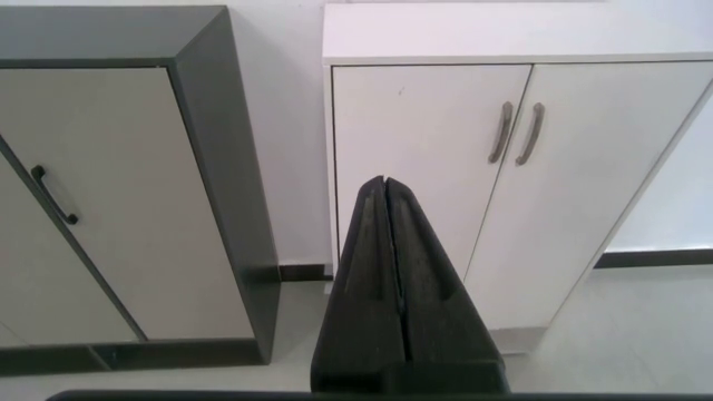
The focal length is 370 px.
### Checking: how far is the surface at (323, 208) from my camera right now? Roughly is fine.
I'd say 101 centimeters.

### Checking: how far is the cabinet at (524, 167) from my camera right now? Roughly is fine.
I'd say 62 centimeters.

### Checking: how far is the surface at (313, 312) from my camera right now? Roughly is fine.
I'd say 109 centimeters.

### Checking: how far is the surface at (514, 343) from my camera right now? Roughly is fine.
I'd say 97 centimeters.

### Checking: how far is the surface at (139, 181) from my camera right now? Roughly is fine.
I'd say 58 centimeters.

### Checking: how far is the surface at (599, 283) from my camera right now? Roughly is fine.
I'd say 118 centimeters.

